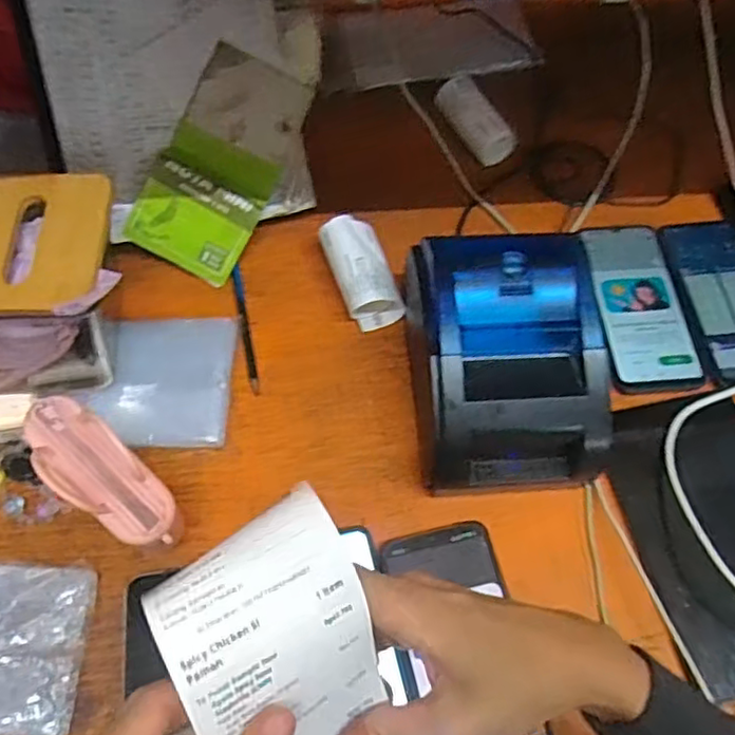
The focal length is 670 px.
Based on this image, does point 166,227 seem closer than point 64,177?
No

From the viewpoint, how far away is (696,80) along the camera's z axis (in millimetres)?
646

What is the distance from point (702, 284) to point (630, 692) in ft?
1.36

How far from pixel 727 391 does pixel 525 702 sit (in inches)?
14.19

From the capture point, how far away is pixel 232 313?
0.56 m

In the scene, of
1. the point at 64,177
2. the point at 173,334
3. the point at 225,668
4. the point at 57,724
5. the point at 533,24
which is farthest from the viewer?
the point at 533,24

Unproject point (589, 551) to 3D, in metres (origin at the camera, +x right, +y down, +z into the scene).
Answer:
(0.162, 0.134, 0.487)

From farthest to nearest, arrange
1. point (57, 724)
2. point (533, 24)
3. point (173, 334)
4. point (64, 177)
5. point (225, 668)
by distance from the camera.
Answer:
point (533, 24), point (173, 334), point (64, 177), point (57, 724), point (225, 668)

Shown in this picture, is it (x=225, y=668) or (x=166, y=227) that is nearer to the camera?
(x=225, y=668)

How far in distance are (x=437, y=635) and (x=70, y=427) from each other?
0.26m

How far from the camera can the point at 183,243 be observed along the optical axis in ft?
1.82

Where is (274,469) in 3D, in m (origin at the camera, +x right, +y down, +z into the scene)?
(-0.070, 0.077, 0.504)

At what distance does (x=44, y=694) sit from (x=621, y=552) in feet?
1.29

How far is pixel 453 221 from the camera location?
0.62m

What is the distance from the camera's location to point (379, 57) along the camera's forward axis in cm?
68.6

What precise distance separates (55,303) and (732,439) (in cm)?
50.6

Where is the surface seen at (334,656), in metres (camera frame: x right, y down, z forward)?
(-0.014, 0.118, 0.273)

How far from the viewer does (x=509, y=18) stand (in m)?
0.73

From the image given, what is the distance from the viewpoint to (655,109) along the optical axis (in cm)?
67.9

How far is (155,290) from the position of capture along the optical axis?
0.56m

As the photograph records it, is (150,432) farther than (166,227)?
No

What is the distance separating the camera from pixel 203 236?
21.85 inches

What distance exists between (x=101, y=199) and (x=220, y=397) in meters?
0.17
